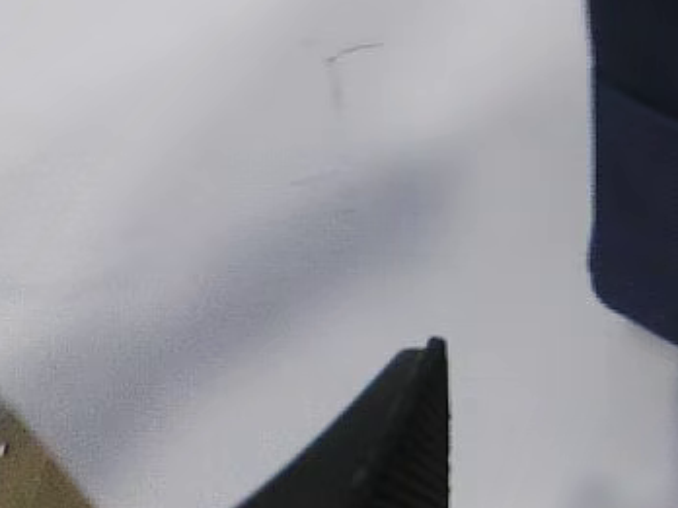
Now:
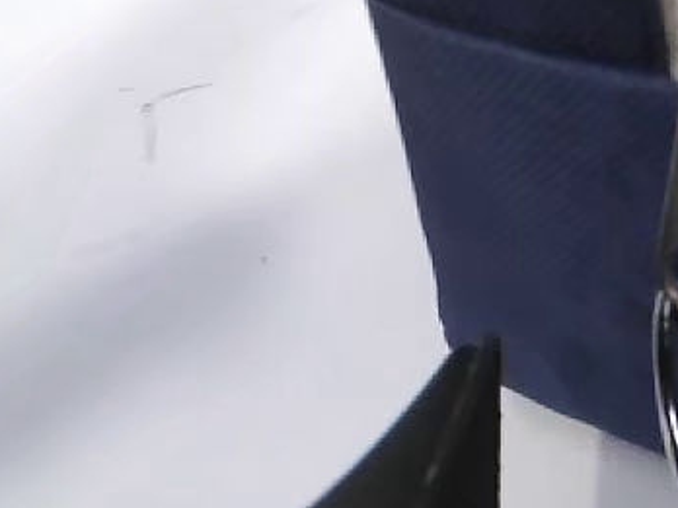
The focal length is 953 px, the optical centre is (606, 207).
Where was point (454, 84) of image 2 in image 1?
[645, 137]
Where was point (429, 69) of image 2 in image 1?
[628, 125]
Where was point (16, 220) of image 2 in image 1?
[236, 149]
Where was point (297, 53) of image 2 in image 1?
[453, 20]
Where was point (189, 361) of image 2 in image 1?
[383, 275]
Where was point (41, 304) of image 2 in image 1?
[264, 220]
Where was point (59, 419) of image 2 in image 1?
[287, 311]
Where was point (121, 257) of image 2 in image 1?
[325, 188]
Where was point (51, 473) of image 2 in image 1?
[286, 351]
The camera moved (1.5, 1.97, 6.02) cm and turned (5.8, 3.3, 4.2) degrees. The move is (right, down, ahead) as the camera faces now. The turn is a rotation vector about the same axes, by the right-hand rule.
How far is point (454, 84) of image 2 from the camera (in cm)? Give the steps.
Match in image 1: (645, 137)
Lens distortion: small
Corrected for the turn = (645, 137) rotated by (-5.8, -3.3, -4.2) degrees = (588, 233)
Disparity in y = 233 - 84 = 149 px
Pixels from centre = 233 - 207 = 26 px
Depth = (focal length × move down - pixels from centre × move ahead) / disparity = (953 × 1.97 - 26 × 6.02) / 149 = (1877.41 - 156.52) / 149 = 1720.89 / 149 = 11.5 cm
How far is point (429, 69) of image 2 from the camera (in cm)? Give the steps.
Match in image 1: (628, 125)
Lens distortion: small
Corrected for the turn = (628, 125) rotated by (-5.8, -3.3, -4.2) degrees = (571, 222)
Disparity in y = 222 - 69 = 153 px
Pixels from centre = 222 - 207 = 15 px
Depth = (focal length × move down - pixels from centre × move ahead) / disparity = (953 × 1.97 - 15 × 6.02) / 153 = (1877.41 - 90.3) / 153 = 1787.11 / 153 = 11.7 cm
